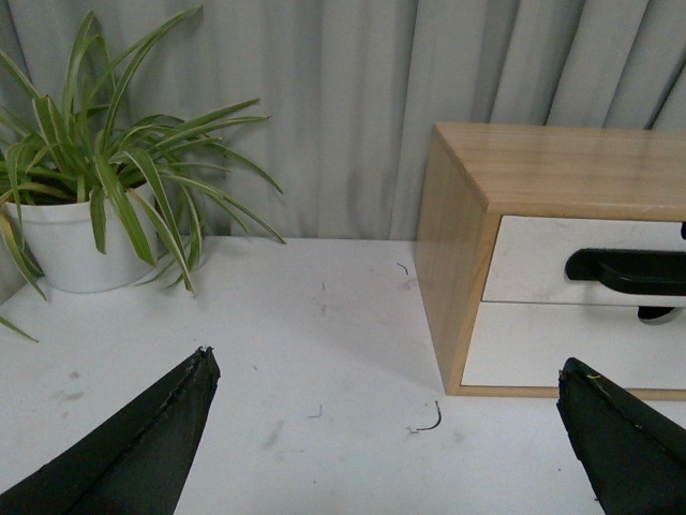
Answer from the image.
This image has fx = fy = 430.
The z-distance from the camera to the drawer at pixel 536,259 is 34.0 centimetres.
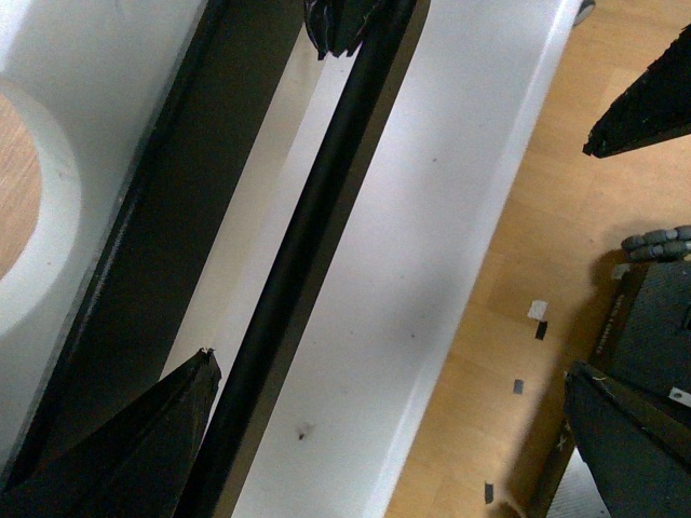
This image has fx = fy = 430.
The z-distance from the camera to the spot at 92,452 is 6.7 centimetres.
